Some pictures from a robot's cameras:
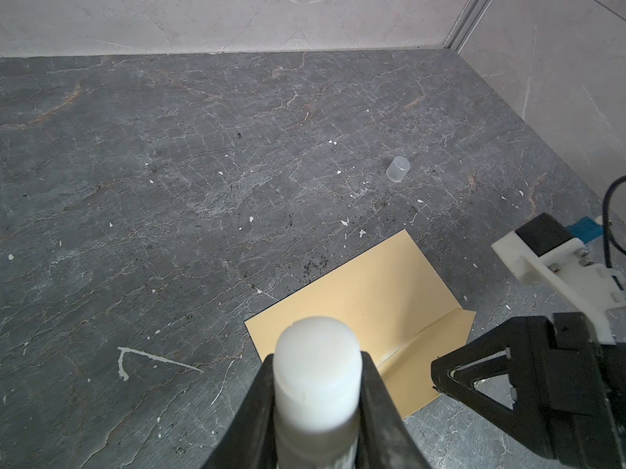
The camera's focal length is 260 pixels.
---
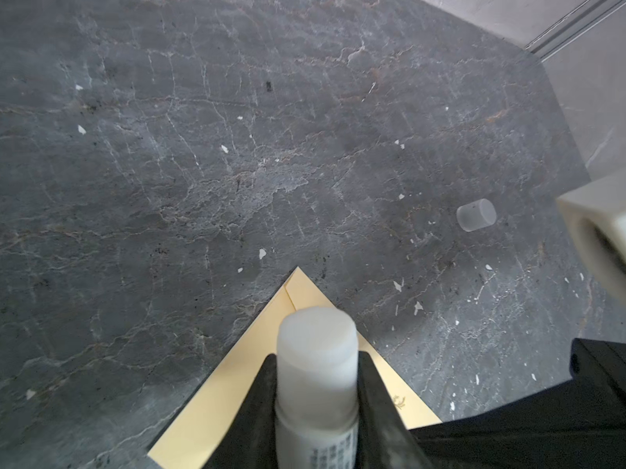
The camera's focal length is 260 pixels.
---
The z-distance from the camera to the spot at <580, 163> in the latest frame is 45 cm.
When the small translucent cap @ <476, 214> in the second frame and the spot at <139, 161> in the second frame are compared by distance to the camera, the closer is the spot at <139, 161> in the second frame.
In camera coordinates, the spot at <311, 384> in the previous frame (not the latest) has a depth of 6 cm.
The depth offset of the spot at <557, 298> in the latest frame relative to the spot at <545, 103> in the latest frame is -14 cm.
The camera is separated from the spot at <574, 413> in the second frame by 9 cm.
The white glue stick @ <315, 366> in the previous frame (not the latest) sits 6 cm from the camera.
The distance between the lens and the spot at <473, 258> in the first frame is 34 cm.
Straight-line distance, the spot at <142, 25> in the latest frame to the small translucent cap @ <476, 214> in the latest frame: 30 cm.
